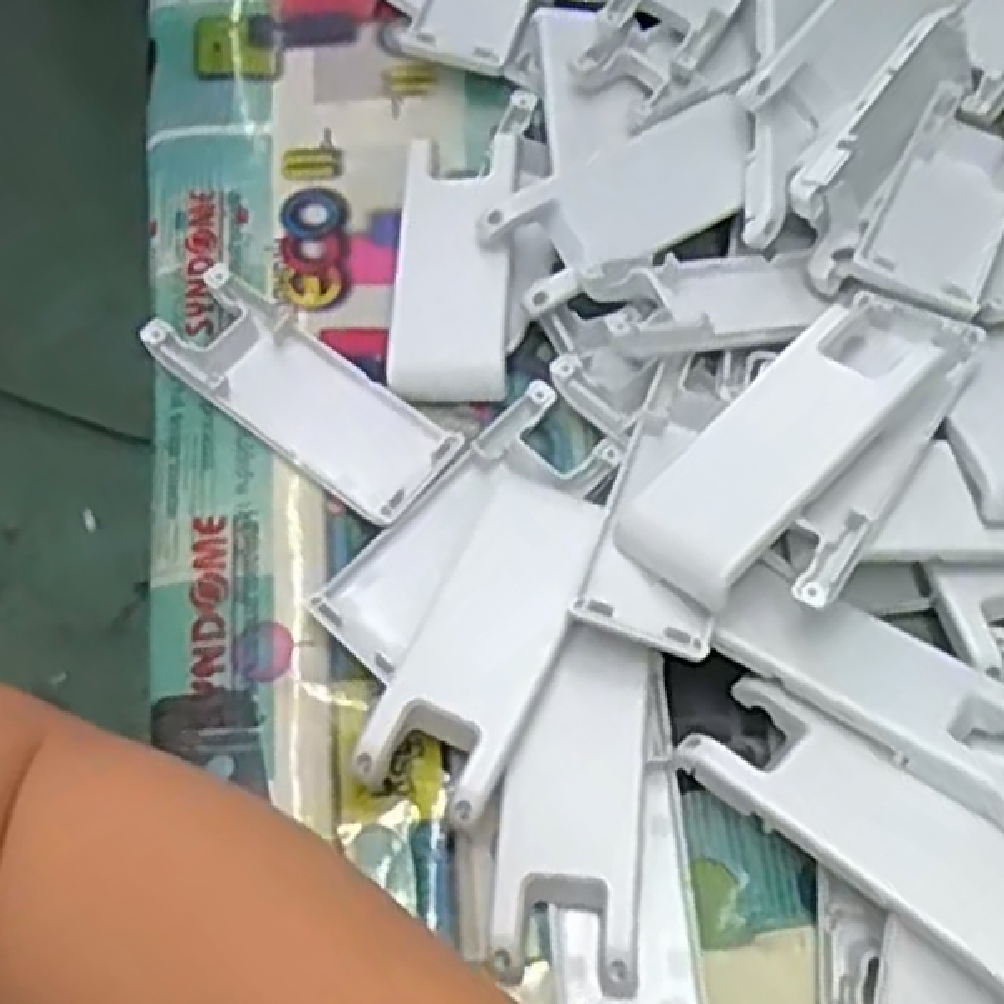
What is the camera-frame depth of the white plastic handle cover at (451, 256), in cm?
42.0
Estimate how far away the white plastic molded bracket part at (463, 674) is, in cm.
35.4
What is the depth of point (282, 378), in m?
0.394
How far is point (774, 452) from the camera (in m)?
0.337
